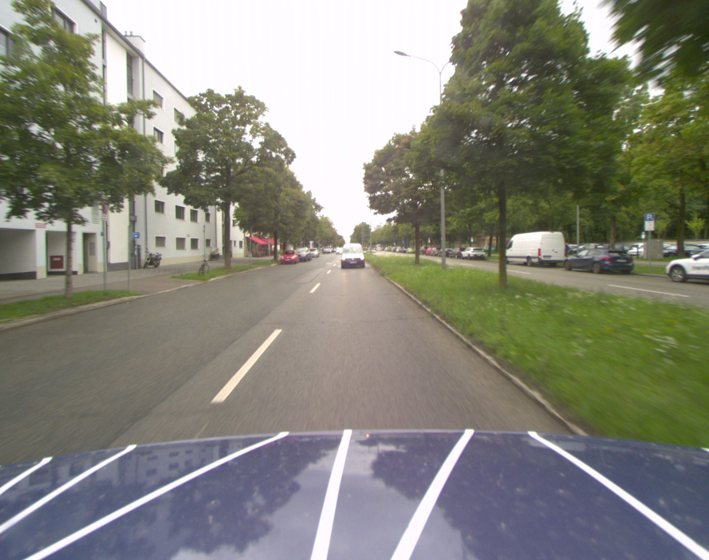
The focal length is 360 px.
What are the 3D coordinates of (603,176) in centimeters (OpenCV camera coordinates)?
(578, -241, 829)

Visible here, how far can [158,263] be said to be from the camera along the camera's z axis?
26.4 metres

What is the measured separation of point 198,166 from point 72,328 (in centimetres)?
1669

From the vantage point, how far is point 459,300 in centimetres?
874

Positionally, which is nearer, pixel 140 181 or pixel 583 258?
pixel 140 181

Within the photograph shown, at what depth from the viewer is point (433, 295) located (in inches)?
404

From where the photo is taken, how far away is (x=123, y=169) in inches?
395

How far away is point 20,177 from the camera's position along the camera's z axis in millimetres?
9659

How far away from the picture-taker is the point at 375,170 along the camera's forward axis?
21.9 metres

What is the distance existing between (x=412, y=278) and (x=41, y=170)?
12233 millimetres

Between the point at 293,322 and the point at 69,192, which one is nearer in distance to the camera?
the point at 293,322

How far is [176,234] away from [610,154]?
1248 inches

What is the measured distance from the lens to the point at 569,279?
17.1 m

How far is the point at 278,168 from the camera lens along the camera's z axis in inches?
932

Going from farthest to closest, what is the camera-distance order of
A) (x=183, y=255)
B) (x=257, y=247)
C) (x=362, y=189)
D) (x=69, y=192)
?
1. (x=257, y=247)
2. (x=183, y=255)
3. (x=362, y=189)
4. (x=69, y=192)

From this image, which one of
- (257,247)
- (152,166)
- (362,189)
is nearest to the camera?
(152,166)

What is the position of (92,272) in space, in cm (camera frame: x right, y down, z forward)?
(-1551, -51, 2102)

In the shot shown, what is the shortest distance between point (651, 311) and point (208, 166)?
23590 millimetres

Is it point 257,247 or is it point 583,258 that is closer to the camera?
point 583,258

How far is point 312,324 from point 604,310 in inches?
233

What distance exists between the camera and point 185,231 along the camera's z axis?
32908mm

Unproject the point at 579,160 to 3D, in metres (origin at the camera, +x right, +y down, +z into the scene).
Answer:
(4.82, -2.58, 7.62)

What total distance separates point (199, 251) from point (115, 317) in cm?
2895
